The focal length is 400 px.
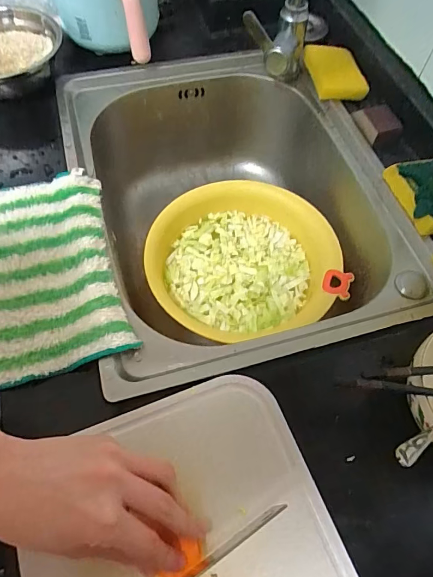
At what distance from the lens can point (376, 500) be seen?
0.348 m

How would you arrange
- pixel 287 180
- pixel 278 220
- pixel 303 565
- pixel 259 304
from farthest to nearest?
pixel 287 180, pixel 278 220, pixel 259 304, pixel 303 565

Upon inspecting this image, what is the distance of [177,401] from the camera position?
0.380m

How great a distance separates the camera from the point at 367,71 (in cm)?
59.5

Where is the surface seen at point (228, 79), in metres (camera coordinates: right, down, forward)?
(0.019, -0.331, 0.639)

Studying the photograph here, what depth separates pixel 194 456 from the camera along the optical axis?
359mm

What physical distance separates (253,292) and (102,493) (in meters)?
0.394

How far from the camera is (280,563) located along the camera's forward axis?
32.0cm

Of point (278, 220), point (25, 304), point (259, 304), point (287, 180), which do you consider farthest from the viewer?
point (287, 180)

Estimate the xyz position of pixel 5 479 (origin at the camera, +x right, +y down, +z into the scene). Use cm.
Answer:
(-13.6, 12.3, 26.0)

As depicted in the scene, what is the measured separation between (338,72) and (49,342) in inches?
21.51

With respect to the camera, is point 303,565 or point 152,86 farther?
point 152,86

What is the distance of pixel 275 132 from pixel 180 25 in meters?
0.249

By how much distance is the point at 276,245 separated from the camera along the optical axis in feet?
2.118

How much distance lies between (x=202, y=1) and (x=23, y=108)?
1.178 feet

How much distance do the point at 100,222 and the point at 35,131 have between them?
0.951 feet

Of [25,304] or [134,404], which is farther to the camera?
[25,304]

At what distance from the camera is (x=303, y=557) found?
0.321 meters

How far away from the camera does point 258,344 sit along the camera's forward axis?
418 mm

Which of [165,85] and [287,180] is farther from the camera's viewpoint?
[287,180]

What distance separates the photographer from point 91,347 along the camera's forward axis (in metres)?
0.394

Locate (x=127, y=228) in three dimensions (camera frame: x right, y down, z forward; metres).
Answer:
(-0.151, -0.102, 0.682)

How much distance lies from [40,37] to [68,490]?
0.607 m
